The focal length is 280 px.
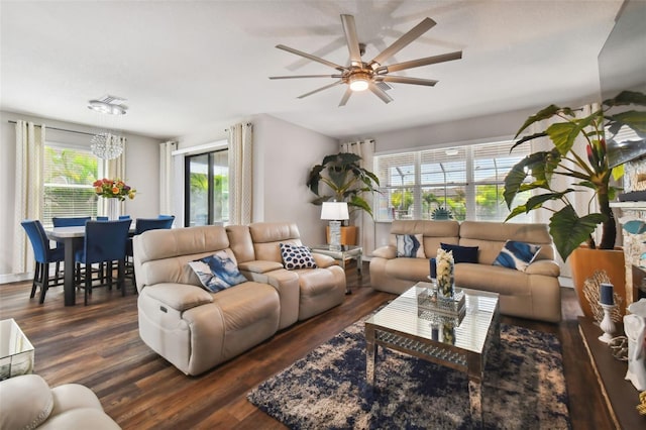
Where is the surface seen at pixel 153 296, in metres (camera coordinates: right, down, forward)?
(-1.31, 0.63, 2.16)

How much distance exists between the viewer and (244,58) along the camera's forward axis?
8.88 ft

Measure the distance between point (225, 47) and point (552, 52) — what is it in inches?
120

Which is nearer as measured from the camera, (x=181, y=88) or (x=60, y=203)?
(x=181, y=88)

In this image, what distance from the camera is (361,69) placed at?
2.30 meters

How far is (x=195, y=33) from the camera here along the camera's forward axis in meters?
2.32

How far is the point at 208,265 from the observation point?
250 centimetres

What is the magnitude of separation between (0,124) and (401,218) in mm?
6590

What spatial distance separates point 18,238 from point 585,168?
7363 millimetres

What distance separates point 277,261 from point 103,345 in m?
1.69

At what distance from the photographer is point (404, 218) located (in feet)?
17.5

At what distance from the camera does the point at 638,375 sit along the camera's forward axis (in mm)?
1481

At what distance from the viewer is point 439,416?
153cm

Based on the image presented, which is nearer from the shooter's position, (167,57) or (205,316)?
(205,316)

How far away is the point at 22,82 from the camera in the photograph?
321 centimetres

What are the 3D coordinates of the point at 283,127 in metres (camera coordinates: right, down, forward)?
(-0.68, -1.49, 4.75)

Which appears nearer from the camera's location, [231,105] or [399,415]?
[399,415]

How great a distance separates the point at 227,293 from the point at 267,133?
115 inches

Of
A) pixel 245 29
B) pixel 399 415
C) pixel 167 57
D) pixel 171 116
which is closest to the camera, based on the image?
pixel 399 415

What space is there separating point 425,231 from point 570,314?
1.76 m

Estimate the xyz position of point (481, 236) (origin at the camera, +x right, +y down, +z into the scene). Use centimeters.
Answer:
(207, 28, 363)

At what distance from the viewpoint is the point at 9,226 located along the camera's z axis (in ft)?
14.0

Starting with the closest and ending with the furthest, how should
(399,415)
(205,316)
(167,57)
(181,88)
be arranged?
(399,415) < (205,316) < (167,57) < (181,88)
